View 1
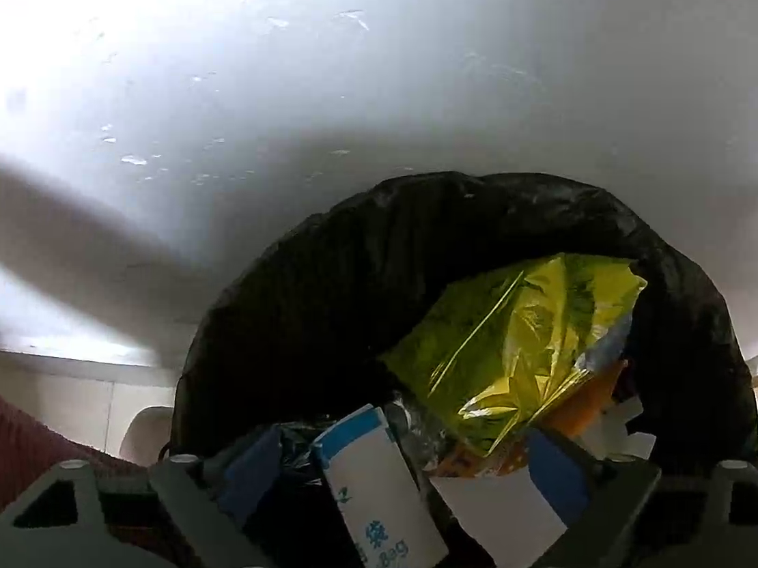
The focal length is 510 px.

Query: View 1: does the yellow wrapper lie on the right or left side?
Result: right
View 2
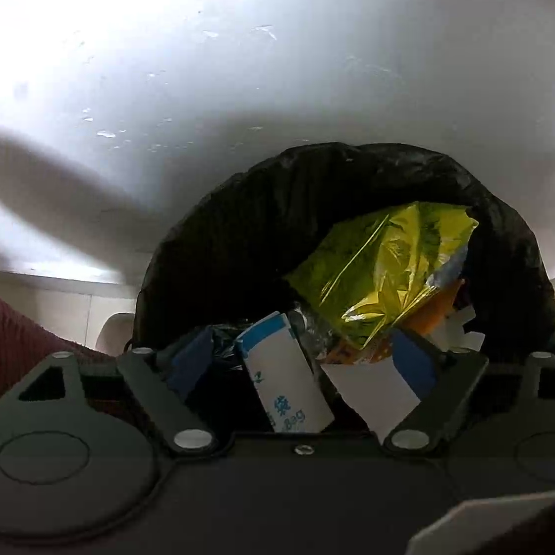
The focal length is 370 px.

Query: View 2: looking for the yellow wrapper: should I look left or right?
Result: right
